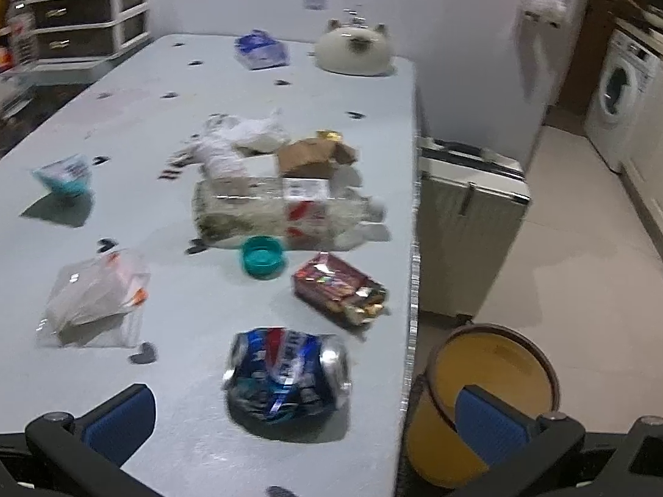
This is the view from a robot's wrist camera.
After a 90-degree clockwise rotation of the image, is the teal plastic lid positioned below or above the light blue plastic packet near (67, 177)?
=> below
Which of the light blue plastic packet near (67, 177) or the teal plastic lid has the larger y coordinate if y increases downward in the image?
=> the teal plastic lid
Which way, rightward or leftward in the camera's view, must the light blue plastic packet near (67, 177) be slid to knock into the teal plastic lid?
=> rightward
